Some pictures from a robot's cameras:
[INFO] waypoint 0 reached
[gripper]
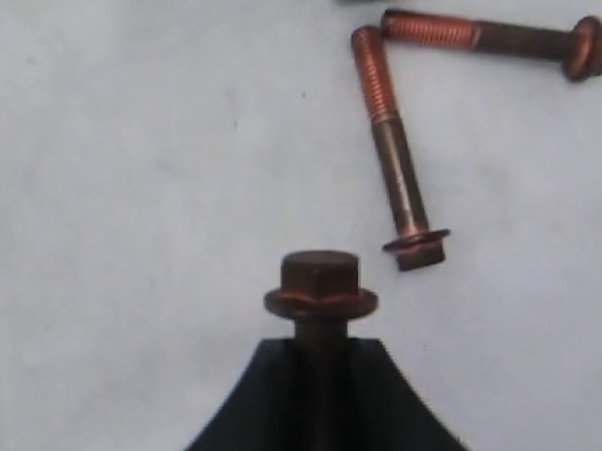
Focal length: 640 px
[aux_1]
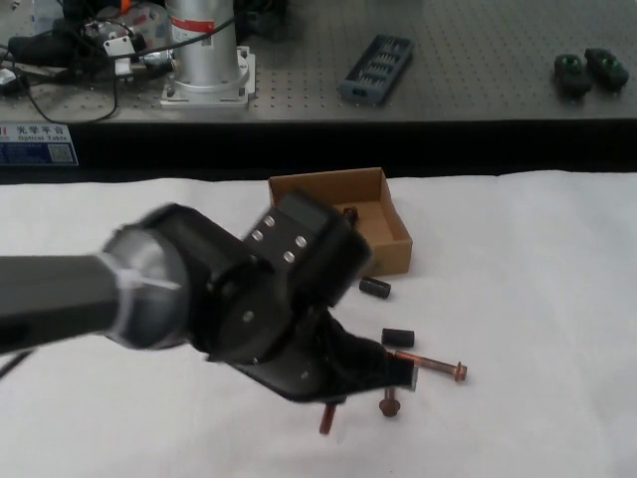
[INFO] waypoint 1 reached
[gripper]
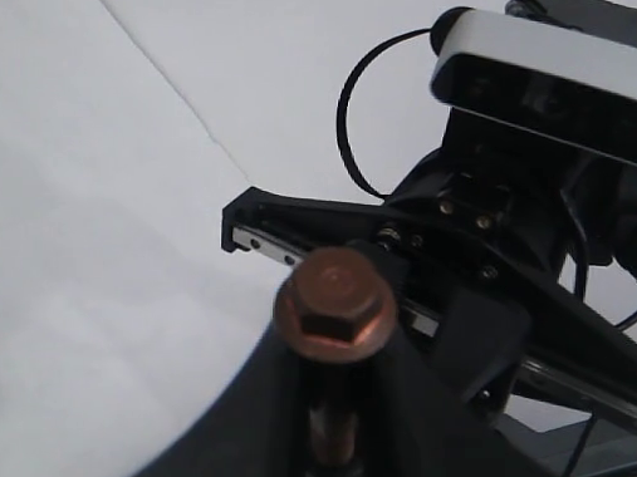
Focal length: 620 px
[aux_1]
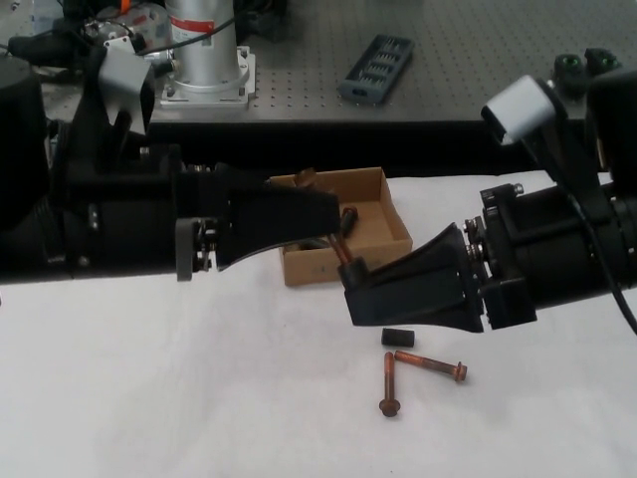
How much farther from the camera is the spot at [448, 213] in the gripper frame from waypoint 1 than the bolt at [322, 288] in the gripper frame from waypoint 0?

9.5 centimetres.

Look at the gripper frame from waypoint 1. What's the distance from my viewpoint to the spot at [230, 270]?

Roughly 62.7 centimetres.

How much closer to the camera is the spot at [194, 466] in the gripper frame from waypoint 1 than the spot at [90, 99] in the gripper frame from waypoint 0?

12.1 centimetres.

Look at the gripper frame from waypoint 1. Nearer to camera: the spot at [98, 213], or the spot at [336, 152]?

The spot at [98, 213].

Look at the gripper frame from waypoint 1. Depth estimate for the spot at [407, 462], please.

Roughly 7.1 centimetres.

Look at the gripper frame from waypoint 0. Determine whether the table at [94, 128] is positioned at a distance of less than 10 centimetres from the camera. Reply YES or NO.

NO.

